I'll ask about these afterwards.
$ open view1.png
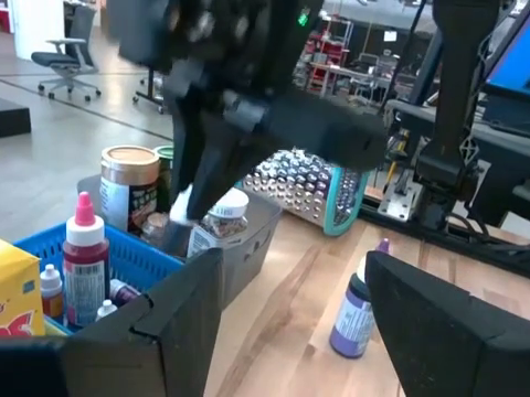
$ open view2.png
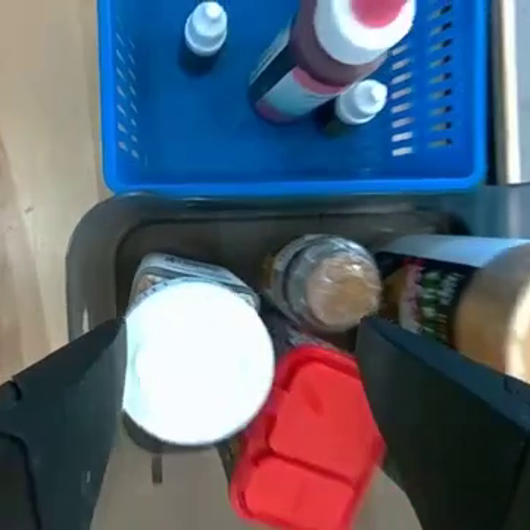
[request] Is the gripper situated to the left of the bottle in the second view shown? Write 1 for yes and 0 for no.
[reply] 0
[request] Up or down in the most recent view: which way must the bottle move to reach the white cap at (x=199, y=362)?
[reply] down
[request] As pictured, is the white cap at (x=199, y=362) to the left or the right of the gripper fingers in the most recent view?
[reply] left
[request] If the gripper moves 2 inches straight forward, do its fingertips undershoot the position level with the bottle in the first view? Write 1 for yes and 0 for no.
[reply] 1
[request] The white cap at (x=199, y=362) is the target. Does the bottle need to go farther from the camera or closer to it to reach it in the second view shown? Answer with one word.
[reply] closer
